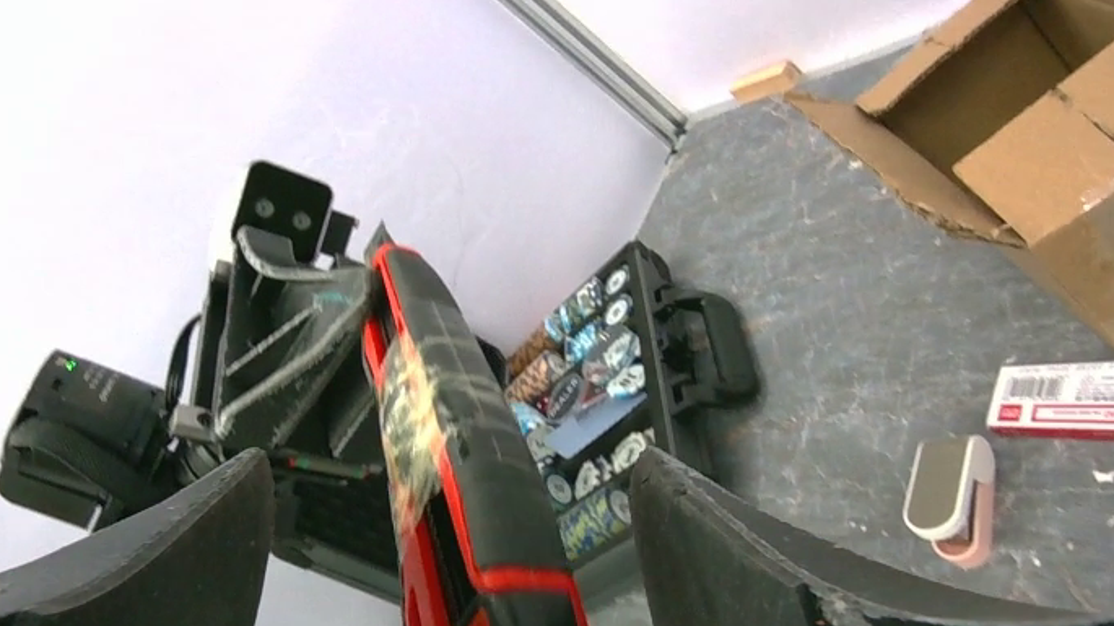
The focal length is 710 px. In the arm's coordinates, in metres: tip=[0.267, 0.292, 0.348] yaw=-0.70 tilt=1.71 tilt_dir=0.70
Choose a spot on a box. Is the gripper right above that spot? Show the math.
Box: at (1059, 400)
Spot straight below the gripper: (452, 461)
Error right in the picture ≈ 0.092 m
Error up in the picture ≈ 0.166 m
Picture right, in the arm's axes = (cos(yaw), sin(yaw)) = (cos(-0.70), sin(-0.70)) = (0.765, -0.644)
Picture up, in the arm's axes = (-sin(yaw), cos(yaw)) = (0.644, 0.765)
Move = error right × picture right + error up × picture up = 0.092 × (0.765, -0.644) + 0.166 × (0.644, 0.765) = (0.177, 0.068) m
Target = tip + move = (0.267, 0.292) + (0.177, 0.068) = (0.444, 0.360) m
Length of the move = √(0.177² + 0.068²) = 0.190 m
Lined up (within 0.02 m)? 0.190 ≥ 0.02, so no
